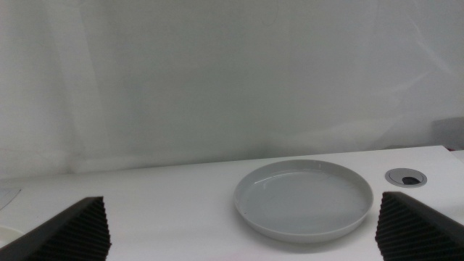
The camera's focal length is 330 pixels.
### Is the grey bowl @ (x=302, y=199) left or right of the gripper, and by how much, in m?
0.091 right

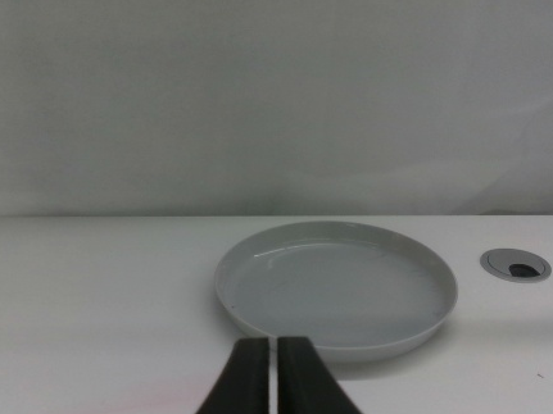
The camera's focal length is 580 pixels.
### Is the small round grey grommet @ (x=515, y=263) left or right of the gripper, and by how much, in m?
0.217 right

